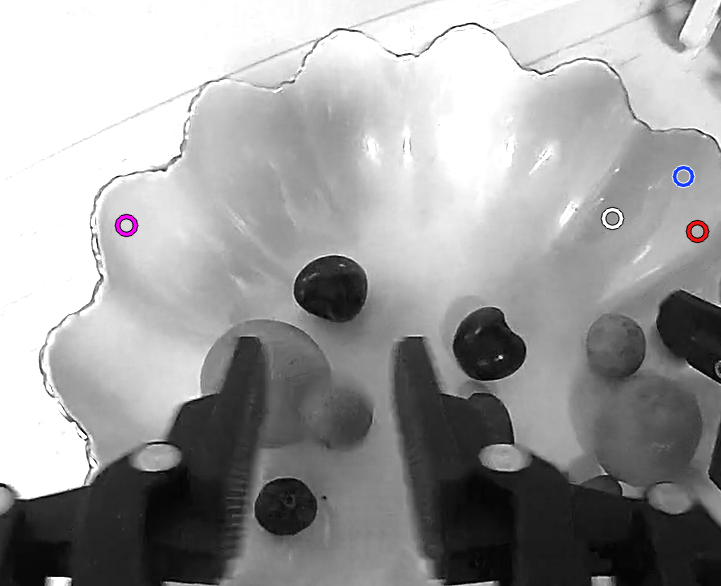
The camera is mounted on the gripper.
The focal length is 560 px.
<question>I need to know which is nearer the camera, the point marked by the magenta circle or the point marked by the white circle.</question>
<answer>I'd say the point marked by the magenta circle.</answer>
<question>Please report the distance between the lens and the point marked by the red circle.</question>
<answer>The camera is 21.7 cm from the point marked by the red circle.</answer>
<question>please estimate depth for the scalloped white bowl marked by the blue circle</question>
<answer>Depth: 21.8 cm.</answer>
